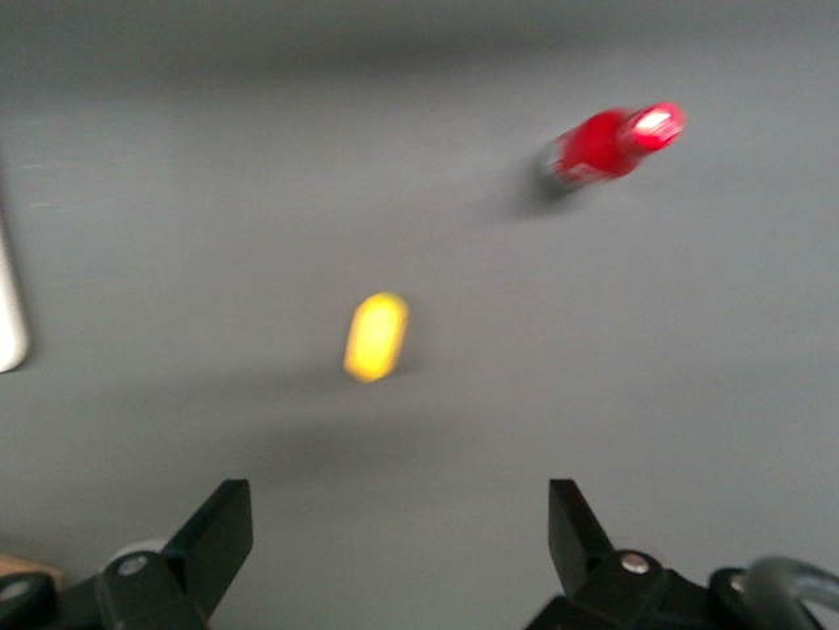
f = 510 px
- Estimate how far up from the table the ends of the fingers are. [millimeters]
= 353
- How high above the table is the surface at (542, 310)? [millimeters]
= 0
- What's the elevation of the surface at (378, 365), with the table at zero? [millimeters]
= 35
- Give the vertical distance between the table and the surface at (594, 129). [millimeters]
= 128
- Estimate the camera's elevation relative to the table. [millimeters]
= 497
